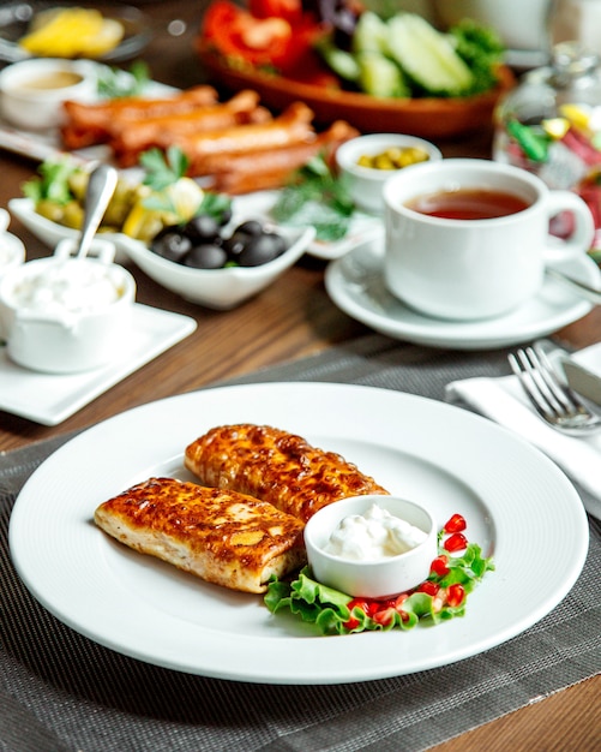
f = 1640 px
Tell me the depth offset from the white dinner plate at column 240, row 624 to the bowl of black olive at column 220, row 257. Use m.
0.289 m.
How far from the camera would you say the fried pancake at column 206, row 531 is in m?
0.748 m.
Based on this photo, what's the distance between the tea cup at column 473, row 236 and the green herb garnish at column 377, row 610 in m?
0.303 m.
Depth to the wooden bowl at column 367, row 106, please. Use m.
1.257 m.
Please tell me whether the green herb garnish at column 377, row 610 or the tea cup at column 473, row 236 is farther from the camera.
The tea cup.
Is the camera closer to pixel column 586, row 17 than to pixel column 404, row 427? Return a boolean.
False
